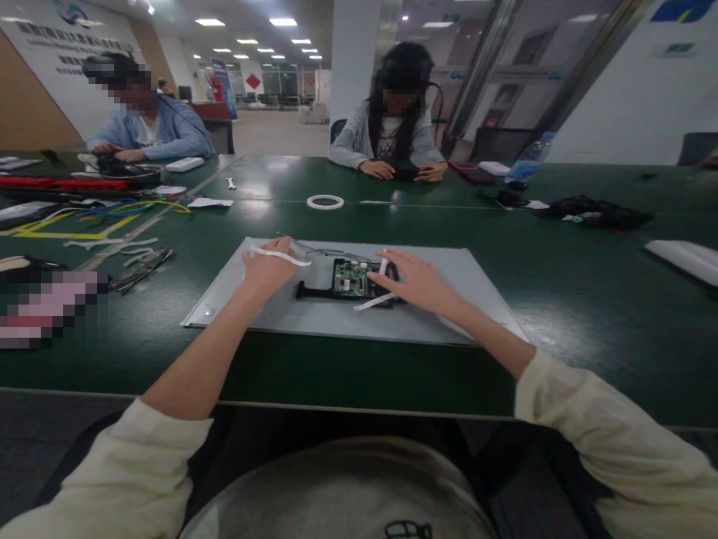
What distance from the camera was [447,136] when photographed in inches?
115.43

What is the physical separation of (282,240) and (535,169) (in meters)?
1.02

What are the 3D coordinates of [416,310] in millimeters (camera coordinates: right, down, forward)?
(80, 77, 367)

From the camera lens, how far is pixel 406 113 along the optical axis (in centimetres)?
102.9

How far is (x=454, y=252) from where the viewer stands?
0.51 m

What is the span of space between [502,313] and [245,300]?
0.36 m

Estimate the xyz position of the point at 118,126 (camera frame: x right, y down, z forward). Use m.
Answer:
(-1.224, -0.975, 0.986)

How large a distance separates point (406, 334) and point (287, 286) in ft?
0.63

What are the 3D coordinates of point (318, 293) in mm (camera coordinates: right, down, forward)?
(-63, 47, 362)

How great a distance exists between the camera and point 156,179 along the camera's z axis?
0.68m

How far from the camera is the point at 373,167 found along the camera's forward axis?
34.22 inches

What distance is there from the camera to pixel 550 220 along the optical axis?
73.6 centimetres

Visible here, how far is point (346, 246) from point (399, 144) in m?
1.02

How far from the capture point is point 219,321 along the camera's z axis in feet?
0.84

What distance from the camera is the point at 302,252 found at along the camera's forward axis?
44.4 cm

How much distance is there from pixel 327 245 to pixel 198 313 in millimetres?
274

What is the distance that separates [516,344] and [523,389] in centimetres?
5.5

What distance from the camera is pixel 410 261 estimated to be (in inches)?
14.15
